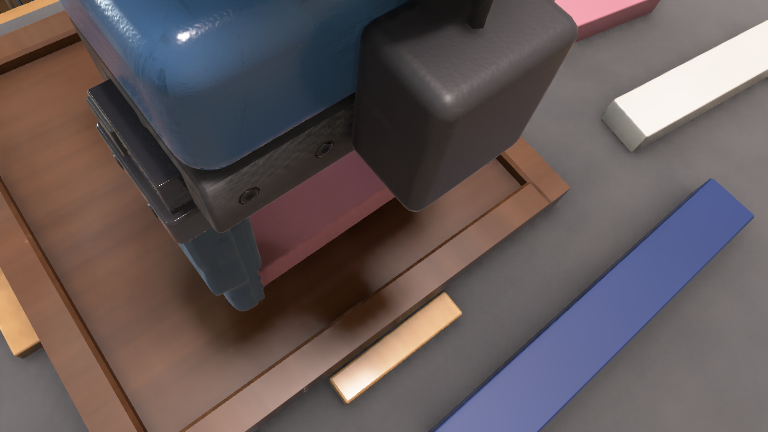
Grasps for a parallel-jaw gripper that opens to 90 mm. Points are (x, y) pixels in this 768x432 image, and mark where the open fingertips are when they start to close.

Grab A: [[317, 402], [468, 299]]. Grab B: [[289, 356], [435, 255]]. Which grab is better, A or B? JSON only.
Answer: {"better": "A", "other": "misses"}

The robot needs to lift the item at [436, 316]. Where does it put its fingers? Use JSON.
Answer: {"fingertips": [[371, 313], [424, 382]]}

